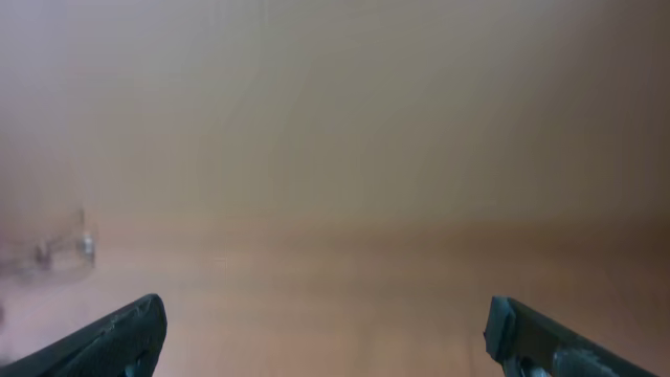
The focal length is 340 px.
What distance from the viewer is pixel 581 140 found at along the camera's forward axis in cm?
54.2

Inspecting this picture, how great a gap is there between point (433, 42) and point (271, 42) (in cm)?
26.5

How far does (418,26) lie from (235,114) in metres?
0.345

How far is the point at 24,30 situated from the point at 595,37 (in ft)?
3.202

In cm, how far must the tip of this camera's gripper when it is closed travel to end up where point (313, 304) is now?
36.8

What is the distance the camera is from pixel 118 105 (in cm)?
64.8

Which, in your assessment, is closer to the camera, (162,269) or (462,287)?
(462,287)

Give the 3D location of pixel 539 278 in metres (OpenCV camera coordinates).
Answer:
(0.283, 0.123, 0.459)

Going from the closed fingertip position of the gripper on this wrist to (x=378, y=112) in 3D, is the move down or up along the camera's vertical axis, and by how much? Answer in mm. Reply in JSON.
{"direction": "up", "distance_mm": 162}

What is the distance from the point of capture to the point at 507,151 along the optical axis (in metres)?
0.565

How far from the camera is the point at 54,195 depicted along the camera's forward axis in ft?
2.428

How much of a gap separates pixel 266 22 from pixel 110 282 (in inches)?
19.19

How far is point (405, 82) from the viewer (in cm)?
55.6

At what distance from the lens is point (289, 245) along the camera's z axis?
60.8 cm

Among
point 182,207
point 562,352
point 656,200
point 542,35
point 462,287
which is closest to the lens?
point 562,352

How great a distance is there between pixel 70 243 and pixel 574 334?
33.42 inches

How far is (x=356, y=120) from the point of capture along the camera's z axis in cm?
58.8

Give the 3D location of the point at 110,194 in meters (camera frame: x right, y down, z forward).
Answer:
(-0.472, 0.014, 0.718)

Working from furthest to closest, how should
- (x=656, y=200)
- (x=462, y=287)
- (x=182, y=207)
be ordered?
(x=182, y=207) → (x=656, y=200) → (x=462, y=287)

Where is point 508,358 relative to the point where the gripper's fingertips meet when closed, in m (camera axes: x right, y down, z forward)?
(0.046, 0.009, -0.008)

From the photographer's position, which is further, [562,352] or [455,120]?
[455,120]

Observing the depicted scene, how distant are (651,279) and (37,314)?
0.827 meters

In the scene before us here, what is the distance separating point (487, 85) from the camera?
0.538 m

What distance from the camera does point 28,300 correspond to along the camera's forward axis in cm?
49.9

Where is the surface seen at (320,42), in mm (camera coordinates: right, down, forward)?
(-18, -239, 557)

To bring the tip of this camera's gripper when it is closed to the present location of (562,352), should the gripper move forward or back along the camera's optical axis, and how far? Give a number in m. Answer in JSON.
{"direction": "back", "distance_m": 0.028}
